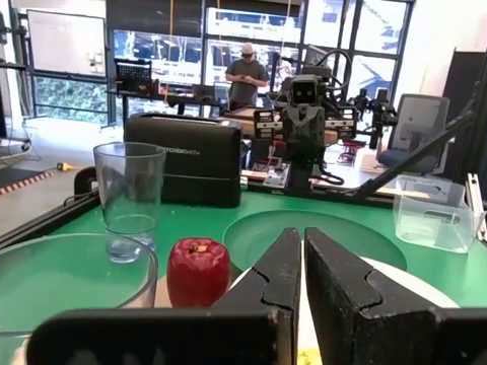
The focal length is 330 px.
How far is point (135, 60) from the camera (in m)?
4.511
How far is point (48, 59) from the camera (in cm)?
458.0
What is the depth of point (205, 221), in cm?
59.5
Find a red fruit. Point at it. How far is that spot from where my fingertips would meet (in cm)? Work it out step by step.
Where the fingertips would meet: at (301, 243), depth: about 11.0 cm
Red fruit: at (199, 258), depth: about 32.3 cm
Forward = object depth - fingertip depth = 32.3 - 11.0 = 21.3 cm
Right of the fingertips: about -8.0 cm
Down from the fingertips: about 5.2 cm
Distance = sqrt(forward^2 + right^2 + down^2) = sqrt(21.3^2 + (-8.0)^2 + 5.2^2) = 23.3 cm
